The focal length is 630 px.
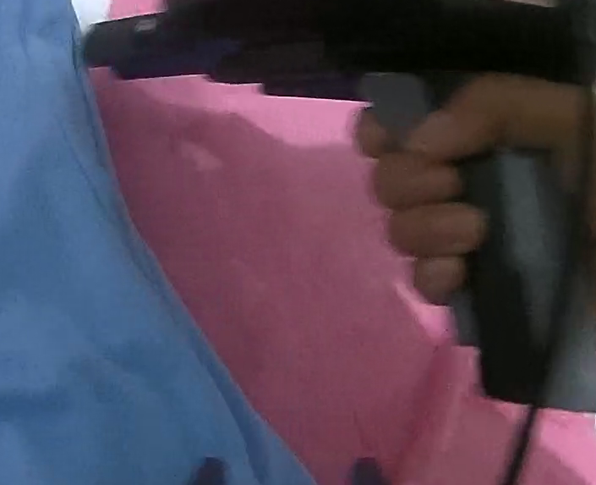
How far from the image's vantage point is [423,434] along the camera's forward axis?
255 millimetres

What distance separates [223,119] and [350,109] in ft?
0.271

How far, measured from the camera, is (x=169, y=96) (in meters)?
0.268

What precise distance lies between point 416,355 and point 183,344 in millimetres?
118

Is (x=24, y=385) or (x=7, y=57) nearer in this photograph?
(x=24, y=385)

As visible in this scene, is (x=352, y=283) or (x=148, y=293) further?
(x=352, y=283)

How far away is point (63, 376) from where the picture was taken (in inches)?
6.77

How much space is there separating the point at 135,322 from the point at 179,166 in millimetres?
83

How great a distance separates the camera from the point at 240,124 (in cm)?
28.4

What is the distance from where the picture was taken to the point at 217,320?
22.9cm

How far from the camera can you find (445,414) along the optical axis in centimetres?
26.6

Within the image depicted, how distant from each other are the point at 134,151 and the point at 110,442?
0.119 meters

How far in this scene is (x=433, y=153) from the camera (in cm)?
17.9

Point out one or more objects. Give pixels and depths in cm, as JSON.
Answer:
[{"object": "pink blanket", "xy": [285, 272], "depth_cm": 25.6}]

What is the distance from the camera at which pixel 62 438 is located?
0.165 metres

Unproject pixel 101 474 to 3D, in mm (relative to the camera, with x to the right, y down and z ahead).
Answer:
(-57, 66, 168)

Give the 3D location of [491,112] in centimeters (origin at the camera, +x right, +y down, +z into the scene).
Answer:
(5.5, -3.8, 17.1)

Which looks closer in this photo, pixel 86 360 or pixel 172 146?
pixel 86 360
